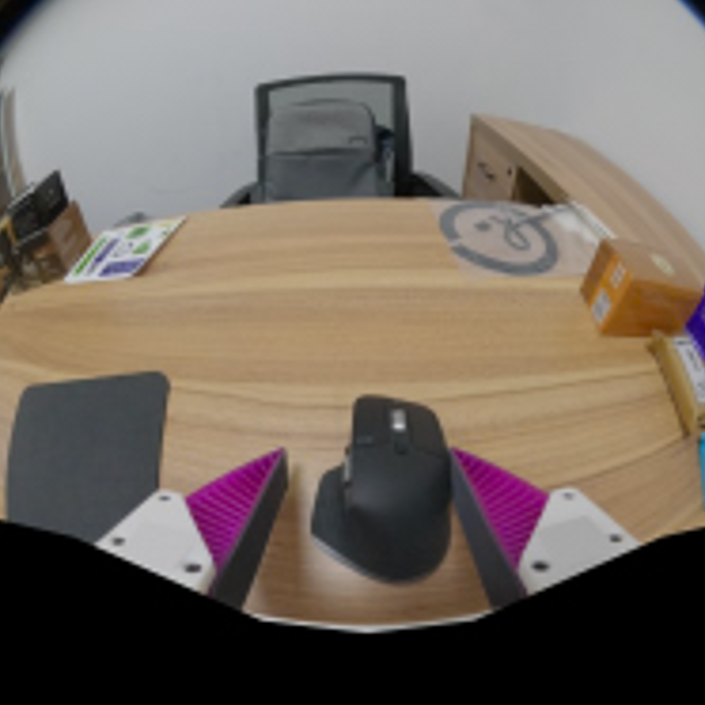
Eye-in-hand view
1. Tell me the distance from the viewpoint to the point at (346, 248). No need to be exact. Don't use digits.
Thirty-five centimetres
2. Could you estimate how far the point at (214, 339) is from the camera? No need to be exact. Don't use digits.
Twenty-eight centimetres
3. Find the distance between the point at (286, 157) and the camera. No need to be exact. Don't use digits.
Sixty-eight centimetres
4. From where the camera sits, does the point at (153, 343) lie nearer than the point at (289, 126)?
Yes
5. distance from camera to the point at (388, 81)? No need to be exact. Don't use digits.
Sixty-nine centimetres
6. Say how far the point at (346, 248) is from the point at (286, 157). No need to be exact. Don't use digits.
Fifty centimetres
